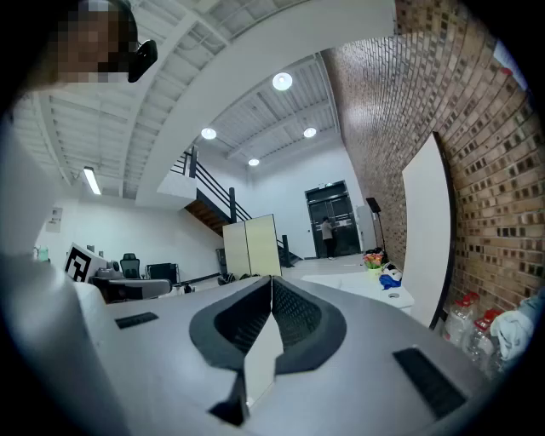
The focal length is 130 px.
### Point to any table.
[358, 281]

